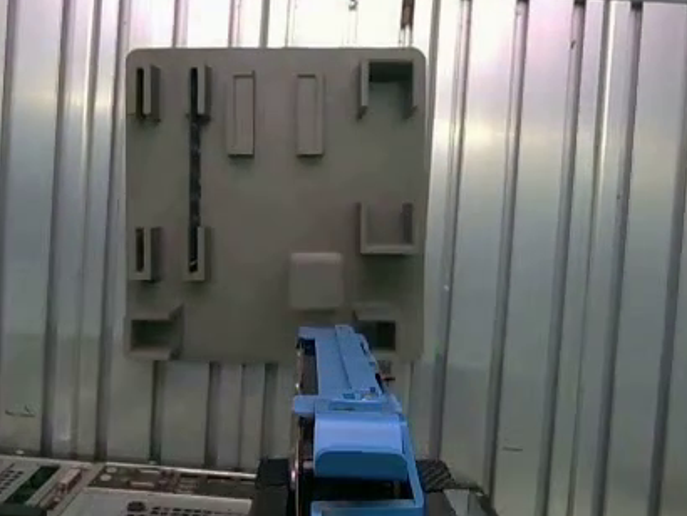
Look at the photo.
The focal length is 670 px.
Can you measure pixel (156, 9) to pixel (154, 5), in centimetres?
~0.3 cm
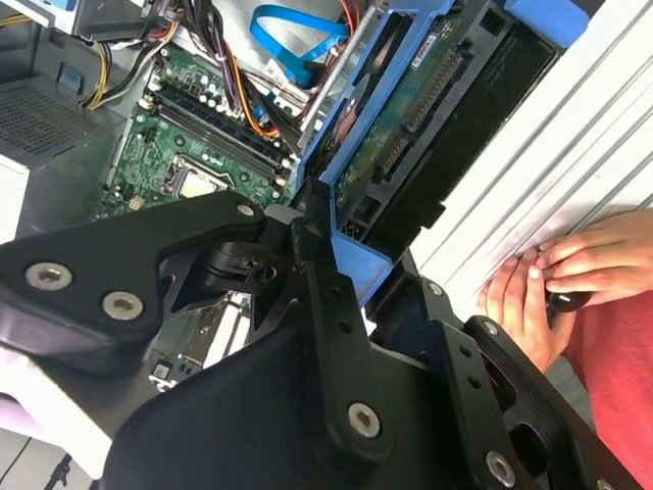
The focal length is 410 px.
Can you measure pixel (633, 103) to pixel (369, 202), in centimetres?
~42.4 cm
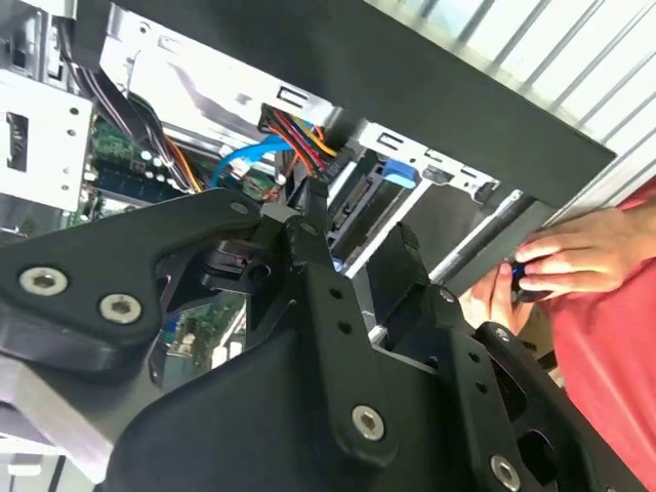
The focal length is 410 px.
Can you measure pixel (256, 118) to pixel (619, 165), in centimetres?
~38.3 cm
